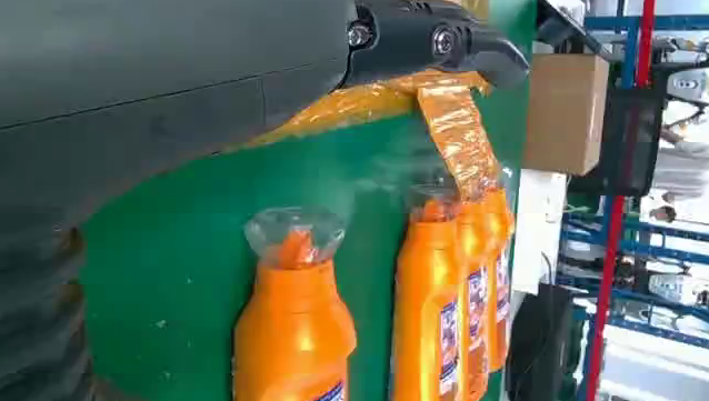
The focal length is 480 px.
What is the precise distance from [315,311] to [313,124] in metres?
0.144

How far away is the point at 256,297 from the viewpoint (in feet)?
1.123

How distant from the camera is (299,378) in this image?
33.0 centimetres

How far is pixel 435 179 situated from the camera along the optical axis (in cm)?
54.5

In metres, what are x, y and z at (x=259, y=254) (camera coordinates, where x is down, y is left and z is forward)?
(0.038, 0.065, 0.345)

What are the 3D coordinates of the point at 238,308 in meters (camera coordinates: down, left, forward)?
(0.076, 0.081, 0.354)

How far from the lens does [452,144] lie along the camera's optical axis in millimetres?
504

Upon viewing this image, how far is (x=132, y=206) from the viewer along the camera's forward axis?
273 millimetres

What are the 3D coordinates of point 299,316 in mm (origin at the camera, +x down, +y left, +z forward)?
(77, 36, 332)

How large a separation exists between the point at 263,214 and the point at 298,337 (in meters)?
0.088

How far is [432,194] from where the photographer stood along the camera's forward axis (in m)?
0.526

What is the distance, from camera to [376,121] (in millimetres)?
465

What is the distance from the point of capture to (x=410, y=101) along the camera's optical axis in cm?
50.9

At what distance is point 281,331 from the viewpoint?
330 millimetres
